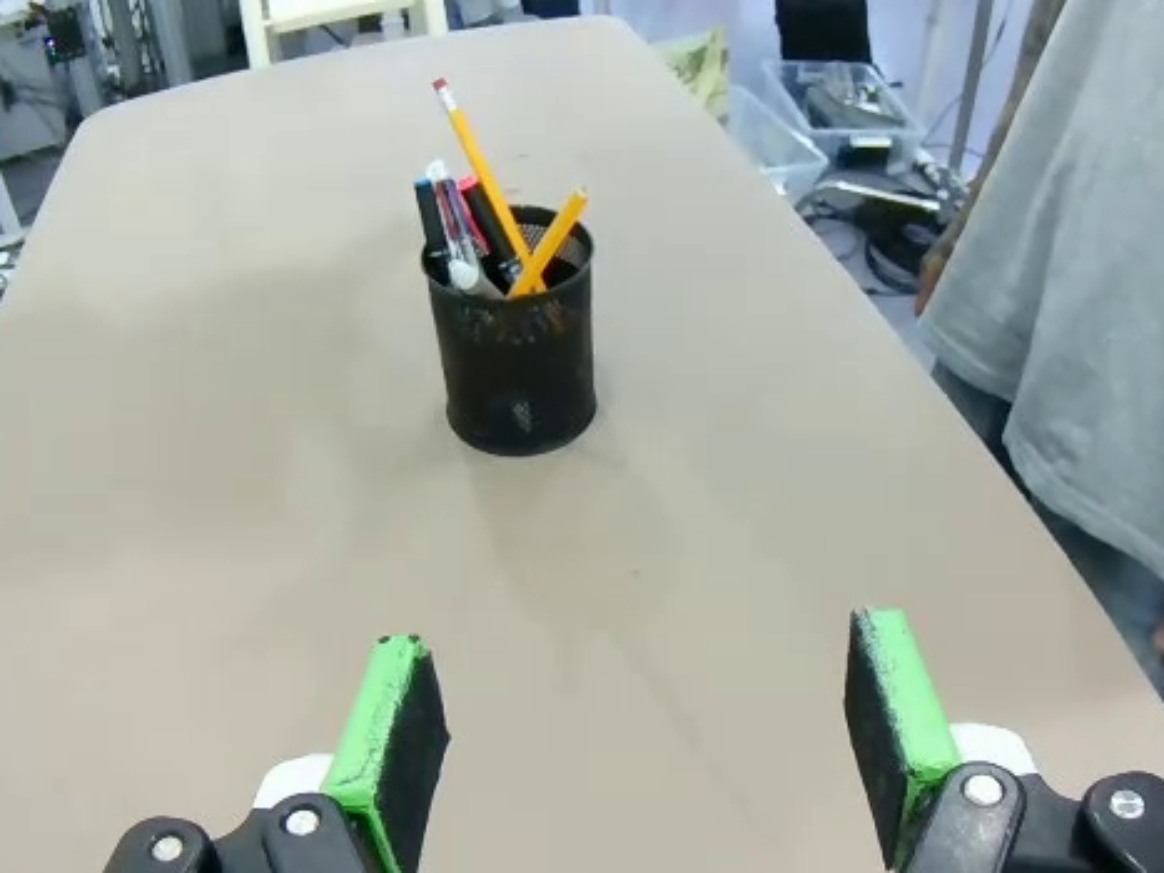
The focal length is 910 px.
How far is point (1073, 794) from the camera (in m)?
0.320
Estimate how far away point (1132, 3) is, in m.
0.415
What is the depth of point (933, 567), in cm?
40.4
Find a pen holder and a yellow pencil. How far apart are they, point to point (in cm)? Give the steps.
Pen holder: at (514, 352), depth ≈ 40.5 cm
Yellow pencil: at (532, 283), depth ≈ 39.6 cm
Gap across the image ≈ 3.1 cm
Depth gap = 40.5 − 39.6 = 0.9 cm
Distance = √(gap across the image² + depth gap²) = √(3.1² + 0.9²) = 3.2 cm
